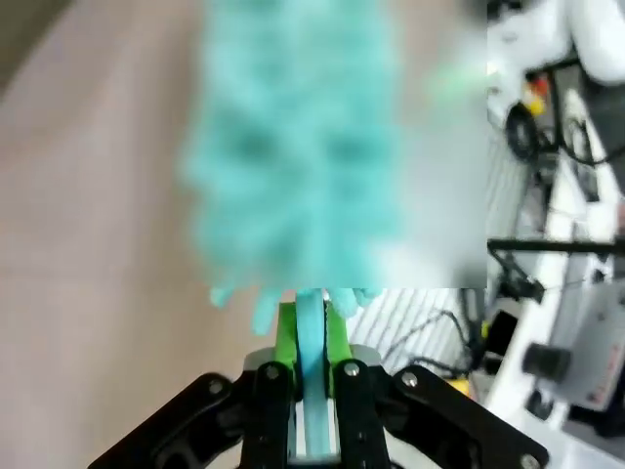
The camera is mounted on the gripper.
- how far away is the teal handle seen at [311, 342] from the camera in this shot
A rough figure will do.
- 12 centimetres
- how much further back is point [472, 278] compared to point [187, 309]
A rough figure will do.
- 37 centimetres
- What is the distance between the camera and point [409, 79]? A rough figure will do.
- 45 centimetres
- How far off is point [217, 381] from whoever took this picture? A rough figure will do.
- 10 centimetres
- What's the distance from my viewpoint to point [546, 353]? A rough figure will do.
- 65 centimetres
